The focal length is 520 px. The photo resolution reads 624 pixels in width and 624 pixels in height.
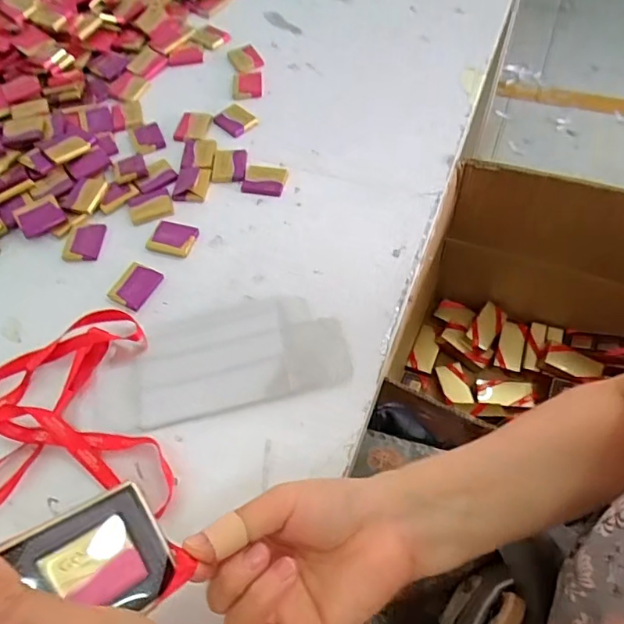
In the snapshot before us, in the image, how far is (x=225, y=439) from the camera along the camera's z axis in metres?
0.373

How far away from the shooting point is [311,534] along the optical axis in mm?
272

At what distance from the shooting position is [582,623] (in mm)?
291

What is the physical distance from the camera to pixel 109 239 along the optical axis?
0.479 metres

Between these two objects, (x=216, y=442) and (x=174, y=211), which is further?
(x=174, y=211)

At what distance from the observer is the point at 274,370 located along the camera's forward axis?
0.394m

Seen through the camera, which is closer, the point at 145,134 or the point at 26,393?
the point at 26,393

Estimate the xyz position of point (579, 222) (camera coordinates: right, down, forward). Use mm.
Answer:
(471, -157, 915)

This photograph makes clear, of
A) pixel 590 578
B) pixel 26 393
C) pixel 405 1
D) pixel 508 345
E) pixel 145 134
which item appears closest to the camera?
pixel 590 578

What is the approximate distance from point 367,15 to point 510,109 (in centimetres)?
116.8

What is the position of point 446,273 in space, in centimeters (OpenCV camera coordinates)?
(30.7, -8.8, 118.3)

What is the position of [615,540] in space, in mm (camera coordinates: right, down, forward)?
(158, 119, 270)

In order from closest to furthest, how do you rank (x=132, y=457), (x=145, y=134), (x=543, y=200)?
(x=132, y=457) < (x=145, y=134) < (x=543, y=200)

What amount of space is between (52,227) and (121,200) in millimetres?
68

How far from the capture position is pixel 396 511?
27.9 cm

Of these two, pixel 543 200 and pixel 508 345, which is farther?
pixel 508 345

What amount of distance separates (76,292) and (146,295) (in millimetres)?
66

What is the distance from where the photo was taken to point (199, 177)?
1.661 feet

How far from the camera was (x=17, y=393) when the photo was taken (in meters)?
0.406

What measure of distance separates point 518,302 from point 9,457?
1.039m

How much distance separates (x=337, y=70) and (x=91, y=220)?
12.65 inches

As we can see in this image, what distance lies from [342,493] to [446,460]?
0.251ft

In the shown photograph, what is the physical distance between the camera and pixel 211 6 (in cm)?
68.2
